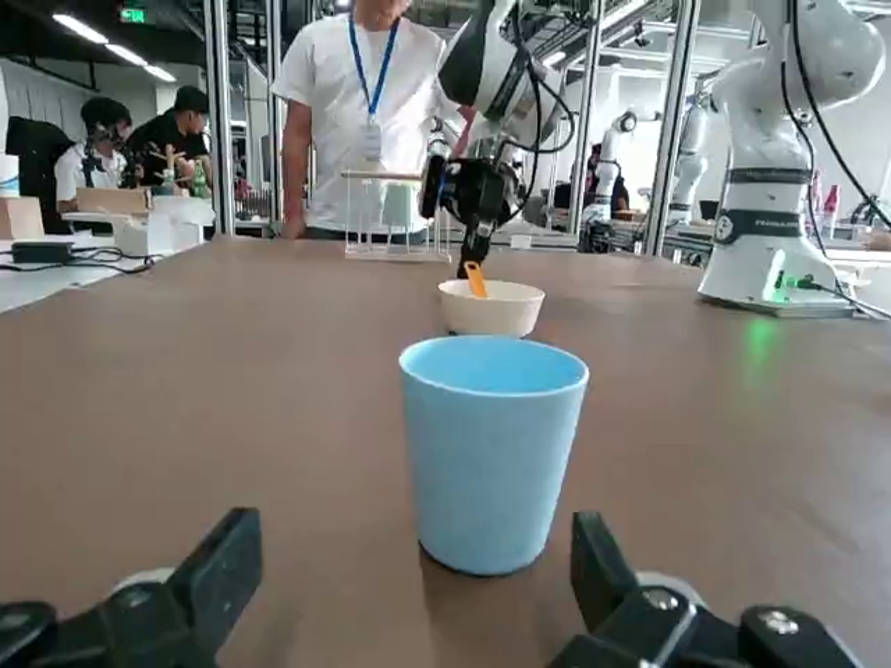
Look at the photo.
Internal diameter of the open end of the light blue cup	6.9 cm
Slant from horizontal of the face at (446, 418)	79 deg
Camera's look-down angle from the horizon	15 deg
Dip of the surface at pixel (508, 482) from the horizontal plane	81 deg
